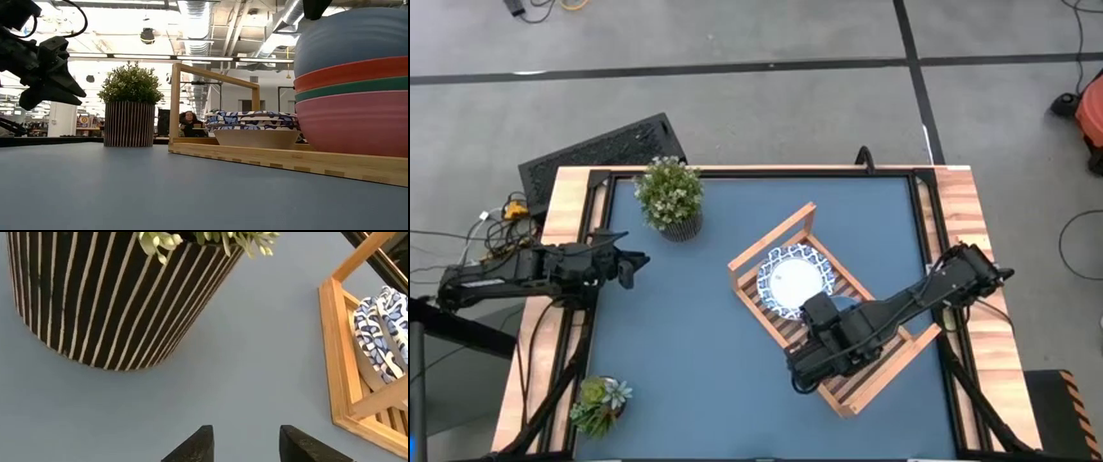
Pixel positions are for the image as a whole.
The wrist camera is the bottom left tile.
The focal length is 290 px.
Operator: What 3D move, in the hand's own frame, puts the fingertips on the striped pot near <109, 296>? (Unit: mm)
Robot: left: 68 mm; up: 48 mm; forward: 62 mm
